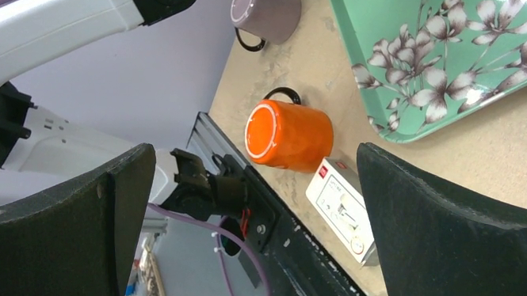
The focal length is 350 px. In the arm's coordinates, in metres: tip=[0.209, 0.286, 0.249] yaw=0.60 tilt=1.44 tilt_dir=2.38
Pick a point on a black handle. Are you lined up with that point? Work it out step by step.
Black handle: pixel (281, 90)
Where the gripper would land if lowered straight down: (506, 201)
Gap right in the picture ≈ -0.231 m
Gap up in the picture ≈ 0.190 m
Picture right, in the arm's axes = (cos(yaw), sin(yaw)) = (cos(0.60), sin(0.60)) = (0.825, 0.565)
Picture up, in the arm's axes = (-sin(yaw), cos(yaw)) = (-0.565, 0.825)
Move = gap right * picture right + gap up * picture up = -0.231 * (0.825, 0.565) + 0.190 * (-0.565, 0.825) = (-0.298, 0.026) m
Goal = tip + move = (0.209, 0.286) + (-0.298, 0.026) = (-0.089, 0.312) m
Length of the move = sqrt((-0.298)^2 + 0.026^2) = 0.299 m
Lined up (within 0.02 m)? 0.299 >= 0.02, so no
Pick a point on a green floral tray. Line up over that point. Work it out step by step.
Green floral tray: pixel (459, 9)
Where the gripper would land if lowered straight down: (506, 201)
Gap right in the picture ≈ 0.011 m (measured in the arm's xy plane; from this camera angle, the point appears left of the landing spot)
Gap up in the picture ≈ 0.180 m
Picture right, in the arm's axes = (cos(yaw), sin(yaw)) = (cos(0.60), sin(0.60)) = (0.825, 0.565)
Picture up, in the arm's axes = (-sin(yaw), cos(yaw)) = (-0.565, 0.825)
Move = gap right * picture right + gap up * picture up = 0.011 * (0.825, 0.565) + 0.180 * (-0.565, 0.825) = (-0.093, 0.155) m
Goal = tip + move = (0.209, 0.286) + (-0.093, 0.155) = (0.116, 0.441) m
Length of the move = sqrt((-0.093)^2 + 0.155^2) = 0.181 m
Lined up before the move (within 0.02 m)? 0.181 >= 0.02, so no
